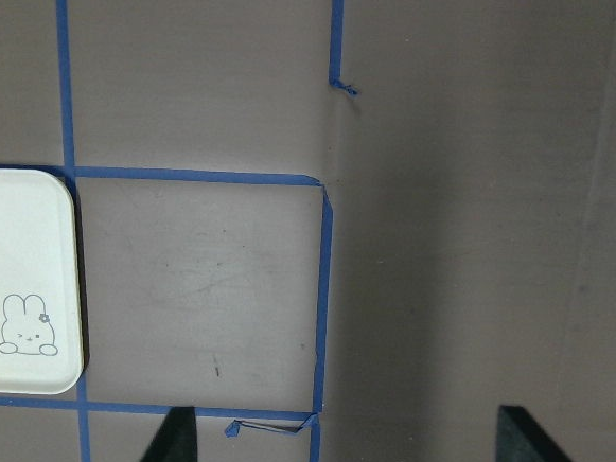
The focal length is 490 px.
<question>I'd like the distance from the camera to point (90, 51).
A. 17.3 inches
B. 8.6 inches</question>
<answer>A</answer>
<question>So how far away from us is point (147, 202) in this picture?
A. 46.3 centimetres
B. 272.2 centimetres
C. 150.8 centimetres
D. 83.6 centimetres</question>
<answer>A</answer>
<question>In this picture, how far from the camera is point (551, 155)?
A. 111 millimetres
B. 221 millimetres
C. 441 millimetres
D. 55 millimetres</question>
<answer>C</answer>
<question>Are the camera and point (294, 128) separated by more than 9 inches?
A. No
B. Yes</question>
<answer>B</answer>
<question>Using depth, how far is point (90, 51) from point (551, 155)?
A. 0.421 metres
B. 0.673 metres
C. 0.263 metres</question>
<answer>A</answer>
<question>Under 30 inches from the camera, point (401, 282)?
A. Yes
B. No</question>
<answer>A</answer>
